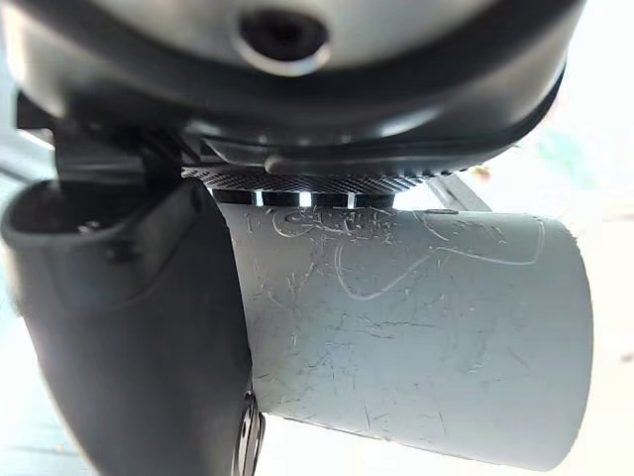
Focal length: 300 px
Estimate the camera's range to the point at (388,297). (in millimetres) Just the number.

82

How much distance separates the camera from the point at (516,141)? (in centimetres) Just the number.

6

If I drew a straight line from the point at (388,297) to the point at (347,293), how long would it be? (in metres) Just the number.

0.01

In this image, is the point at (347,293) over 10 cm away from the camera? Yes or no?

no

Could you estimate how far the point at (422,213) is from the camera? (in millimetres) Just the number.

88

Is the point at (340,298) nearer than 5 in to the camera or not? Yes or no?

yes

